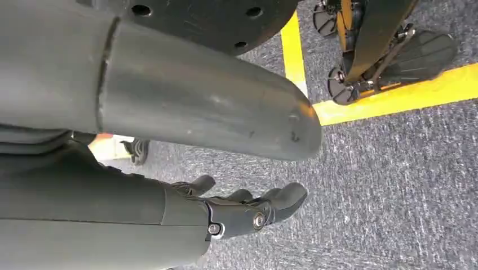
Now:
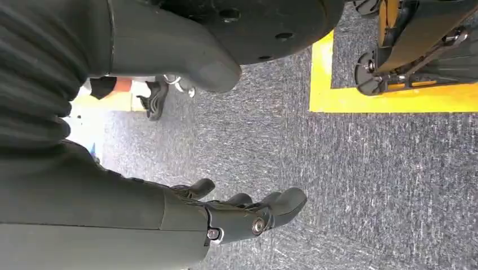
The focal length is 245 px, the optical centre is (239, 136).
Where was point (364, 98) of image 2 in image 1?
[341, 108]
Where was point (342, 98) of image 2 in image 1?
[321, 111]
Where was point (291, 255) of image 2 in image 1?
out of view
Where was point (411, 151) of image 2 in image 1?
[394, 150]
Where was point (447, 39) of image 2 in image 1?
[399, 35]
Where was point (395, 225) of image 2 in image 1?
[396, 227]
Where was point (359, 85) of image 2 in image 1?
[334, 97]
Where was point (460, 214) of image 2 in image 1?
[453, 203]
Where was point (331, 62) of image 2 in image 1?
[305, 81]
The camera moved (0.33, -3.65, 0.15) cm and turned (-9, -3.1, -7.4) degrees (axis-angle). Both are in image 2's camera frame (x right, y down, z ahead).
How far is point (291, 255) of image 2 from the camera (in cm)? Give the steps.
Match in image 1: out of view, so can't triangulate
Estimated depth ≈ 73.2 cm
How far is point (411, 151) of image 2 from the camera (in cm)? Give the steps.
Match in image 1: (394, 150)
Lens distortion: small
With the camera's turn undone = (394, 150) rotated by (9, 3.1, 7.4) degrees = (412, 133)
Disparity in y = 133 − 151 = -18 px
Pixels from centre = 133 − 136 = -3 px
Depth = (focal length × move down − pixels from centre × move ahead) ÷ disparity = (245 × (-3.65) − (-3) × 0.15) ÷ (-18) = (-894.25 − (-0.45)) ÷ (-18) = -893.8 ÷ (-18) = 49.7 cm
